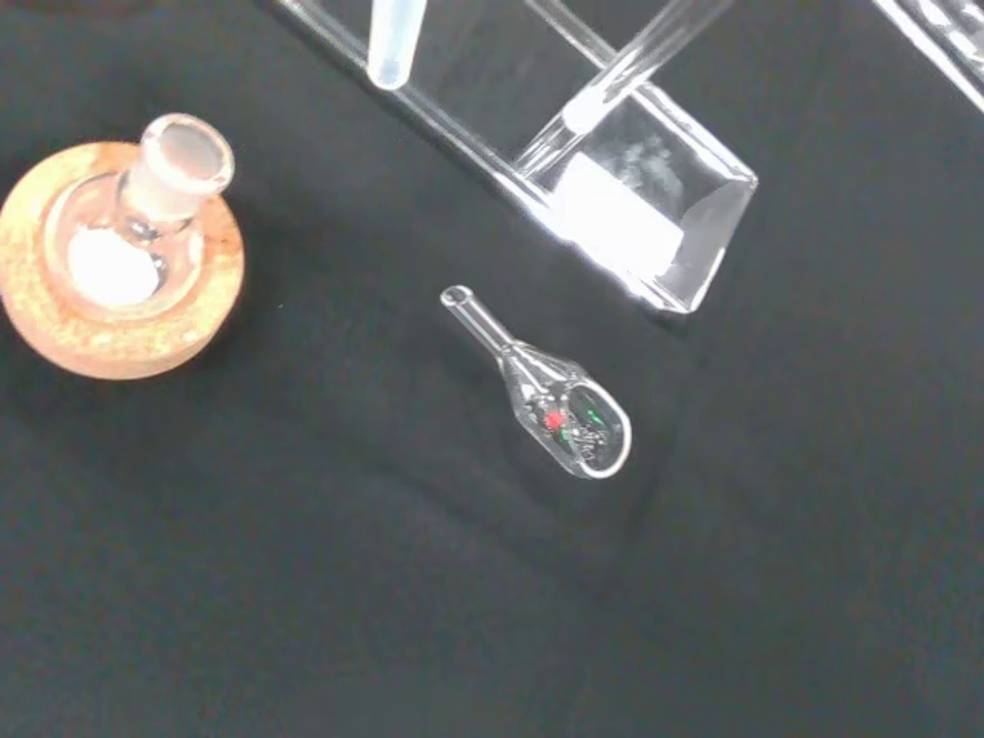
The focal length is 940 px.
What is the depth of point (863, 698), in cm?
45.9
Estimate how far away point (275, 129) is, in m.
0.39
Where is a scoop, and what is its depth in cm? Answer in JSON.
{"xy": [551, 398], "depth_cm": 40.2}
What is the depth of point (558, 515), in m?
0.41
